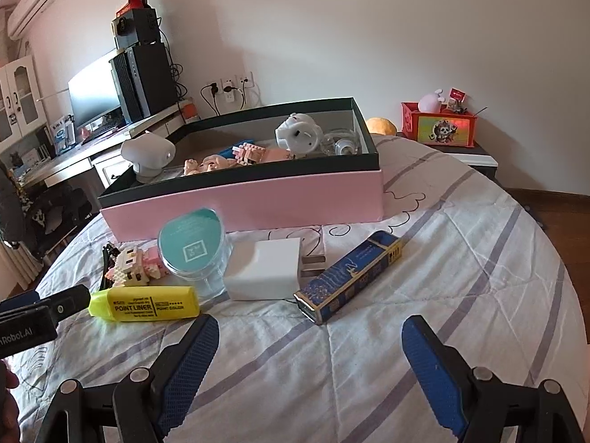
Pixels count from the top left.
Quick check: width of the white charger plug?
roughly 4.9 cm
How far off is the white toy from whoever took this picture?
roughly 29.3 cm
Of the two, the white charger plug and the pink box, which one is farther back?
the pink box
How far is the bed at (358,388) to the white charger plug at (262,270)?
roughly 8.8 cm
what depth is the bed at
roughly 11.7 cm
